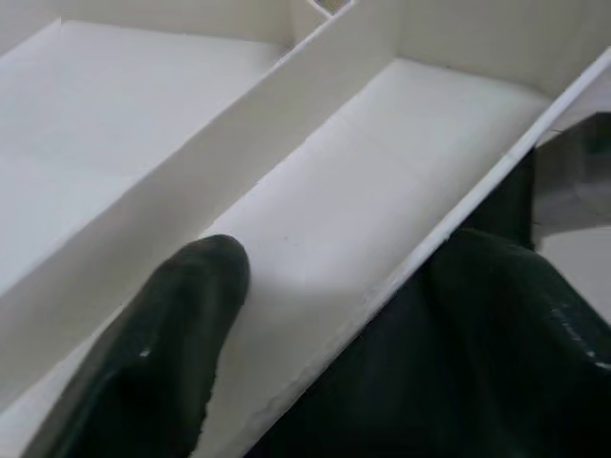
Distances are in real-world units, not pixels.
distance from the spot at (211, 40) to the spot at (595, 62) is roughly 158 mm
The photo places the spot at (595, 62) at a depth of 90 mm.
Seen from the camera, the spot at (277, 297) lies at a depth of 106 mm.
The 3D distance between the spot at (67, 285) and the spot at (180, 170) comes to 38 mm.
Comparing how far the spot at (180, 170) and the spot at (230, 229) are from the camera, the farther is the spot at (230, 229).
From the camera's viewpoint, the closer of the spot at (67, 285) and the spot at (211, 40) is the spot at (67, 285).
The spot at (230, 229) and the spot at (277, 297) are 27 mm apart.
